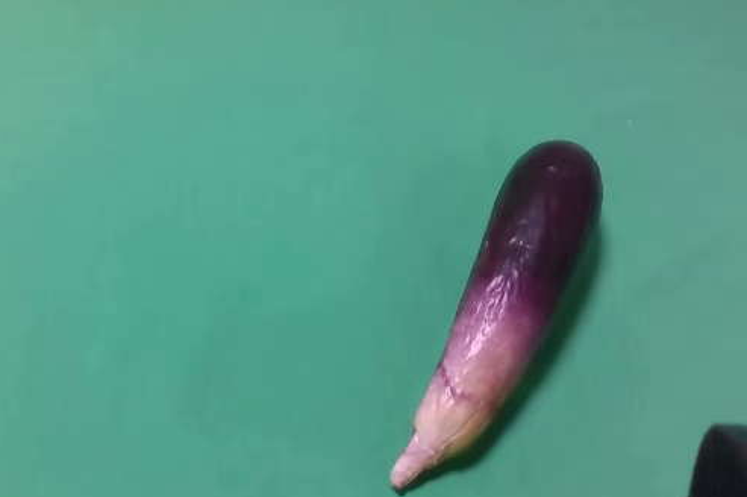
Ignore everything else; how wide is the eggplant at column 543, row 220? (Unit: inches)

Close to 1.4 in.

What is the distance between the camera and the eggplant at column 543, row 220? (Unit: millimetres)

Maybe 369 mm.

